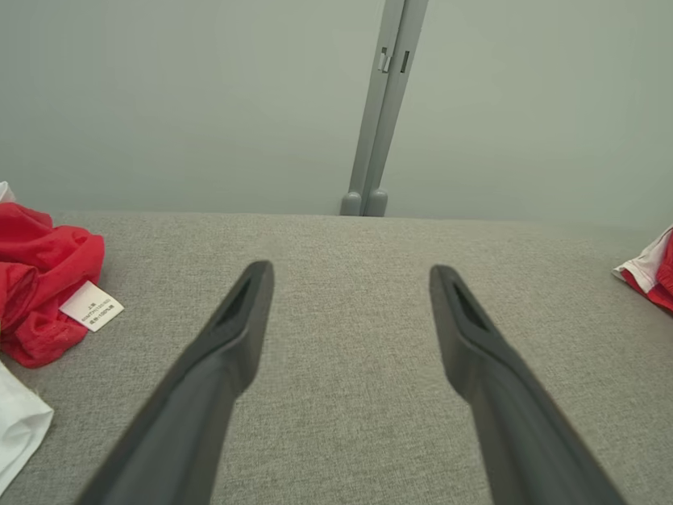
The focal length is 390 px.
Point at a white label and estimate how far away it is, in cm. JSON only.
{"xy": [90, 306], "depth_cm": 23.5}
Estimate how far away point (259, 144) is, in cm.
62.3
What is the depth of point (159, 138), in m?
0.56
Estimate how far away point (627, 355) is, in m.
0.30
